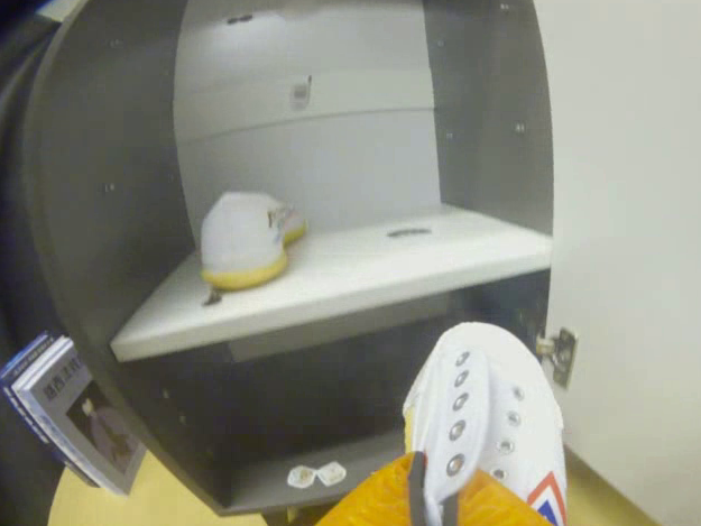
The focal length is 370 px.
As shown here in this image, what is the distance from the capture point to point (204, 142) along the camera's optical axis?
1.408 ft

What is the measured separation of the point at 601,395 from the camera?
211mm

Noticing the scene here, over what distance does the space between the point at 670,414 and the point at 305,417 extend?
1.121 feet

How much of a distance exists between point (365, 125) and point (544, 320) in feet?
1.140

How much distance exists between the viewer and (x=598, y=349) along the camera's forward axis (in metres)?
0.213

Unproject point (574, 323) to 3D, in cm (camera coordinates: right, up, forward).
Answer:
(16.8, -4.9, 23.7)

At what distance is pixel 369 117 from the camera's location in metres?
0.448

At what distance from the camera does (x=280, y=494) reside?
10.22 inches

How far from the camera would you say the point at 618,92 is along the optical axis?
15.8 centimetres

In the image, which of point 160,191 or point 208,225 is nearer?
point 208,225

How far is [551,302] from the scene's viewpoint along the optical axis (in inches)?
10.40

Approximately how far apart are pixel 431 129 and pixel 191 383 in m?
0.446

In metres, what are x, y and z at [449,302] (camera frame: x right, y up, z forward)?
(0.146, -0.066, 0.530)

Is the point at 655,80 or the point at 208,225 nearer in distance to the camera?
the point at 655,80

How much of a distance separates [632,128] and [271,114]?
39.9 centimetres

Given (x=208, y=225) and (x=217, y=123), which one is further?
(x=217, y=123)

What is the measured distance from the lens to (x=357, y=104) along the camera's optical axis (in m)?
0.441

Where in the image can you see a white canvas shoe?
(489, 416)

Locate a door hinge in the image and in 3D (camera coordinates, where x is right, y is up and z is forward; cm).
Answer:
[560,352], at (16.9, -8.2, 25.5)

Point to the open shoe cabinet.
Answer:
(91, 175)
